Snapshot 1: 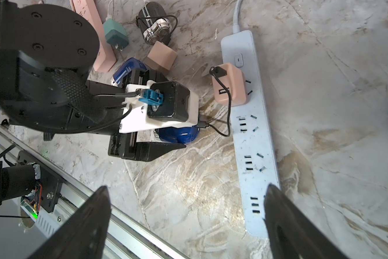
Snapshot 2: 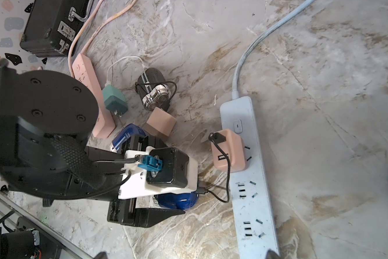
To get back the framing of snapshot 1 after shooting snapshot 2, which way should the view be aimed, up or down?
Down.
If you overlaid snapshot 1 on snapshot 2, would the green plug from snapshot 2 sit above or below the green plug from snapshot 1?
Below.
